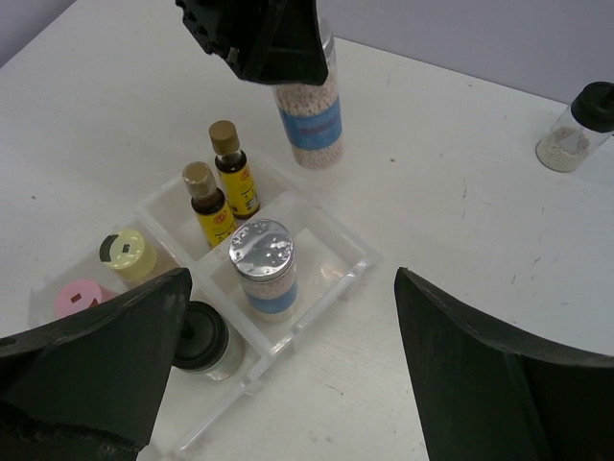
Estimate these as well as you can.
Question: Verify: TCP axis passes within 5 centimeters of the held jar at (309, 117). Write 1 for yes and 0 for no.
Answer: 0

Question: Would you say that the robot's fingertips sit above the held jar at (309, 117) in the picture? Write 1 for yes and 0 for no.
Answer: 0

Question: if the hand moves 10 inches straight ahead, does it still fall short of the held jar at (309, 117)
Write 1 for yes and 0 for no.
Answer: 0

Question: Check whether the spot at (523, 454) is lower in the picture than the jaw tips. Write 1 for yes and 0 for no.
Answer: 1

